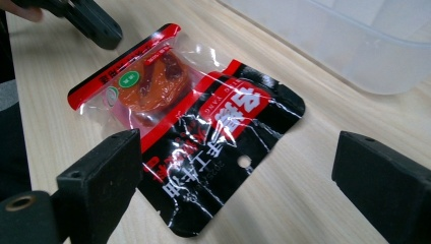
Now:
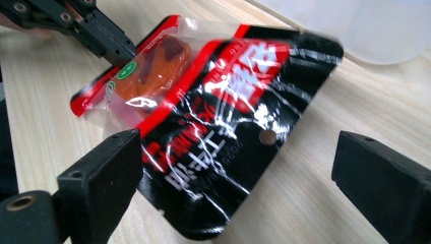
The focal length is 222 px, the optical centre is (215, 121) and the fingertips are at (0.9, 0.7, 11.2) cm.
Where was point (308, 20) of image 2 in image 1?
[315, 50]
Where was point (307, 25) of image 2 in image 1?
[313, 54]
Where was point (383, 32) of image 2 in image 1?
[383, 66]
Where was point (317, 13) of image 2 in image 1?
[323, 45]
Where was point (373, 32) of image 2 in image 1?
[374, 66]
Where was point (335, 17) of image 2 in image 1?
[341, 50]
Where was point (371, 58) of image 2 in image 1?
[370, 88]
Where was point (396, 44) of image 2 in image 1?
[394, 77]
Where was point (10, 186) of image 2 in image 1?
[11, 189]
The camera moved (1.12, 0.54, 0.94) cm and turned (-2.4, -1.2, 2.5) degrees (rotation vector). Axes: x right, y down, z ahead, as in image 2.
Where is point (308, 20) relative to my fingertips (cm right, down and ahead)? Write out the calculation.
Same point in image 1: (315, 50)
Lens distortion: small
Without the rotation = (315, 50) rotated by (2.4, 1.2, -2.5) degrees = (319, 34)
Shift in y = 34 - 20 = 14 px
Pixels from centre = 34 - 121 = -87 px
Depth = (focal length * move down - pixels from centre * move ahead) / shift = (222 * 0.54 - (-87) * 0.94) / 14 = (119.88 - (-81.78)) / 14 = 201.66 / 14 = 14.4 cm
Right of the camera = (x - centre x) * depth / focal length = (308 - 215) * 14.4 / 222 = 6.0 cm
Down from the camera = (y - centre y) * depth / focal length = (20 - 121) * 14.4 / 222 = -6.6 cm
From the fingertips = (right, down, depth) - fingertips = (6.0, -6.6, 14.4) - (0.9, 0.7, 11.2) = (5.1, -7.3, 3.2) cm
Is that point where the fingertips would close? no
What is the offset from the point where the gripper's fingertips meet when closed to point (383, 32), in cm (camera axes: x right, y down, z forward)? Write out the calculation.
Same point in image 1: (383, 66)
Lens distortion: small
Without the rotation = (383, 66) rotated by (2.4, 1.2, -2.5) degrees = (390, 47)
Shift in y = 47 - 32 = 15 px
Pixels from centre = 47 - 121 = -74 px
Depth = (focal length * move down - pixels from centre * move ahead) / shift = (222 * 0.54 - (-74) * 0.94) / 15 = (119.88 - (-69.56)) / 15 = 189.44 / 15 = 12.6 cm
Right of the camera: about 9.7 cm
Down from the camera: about -5.2 cm
From the fingertips = (right, down, depth) - fingertips = (9.7, -5.2, 12.6) - (0.9, 0.7, 11.2) = (8.8, -5.9, 1.4) cm
Is that point where the fingertips would close? no
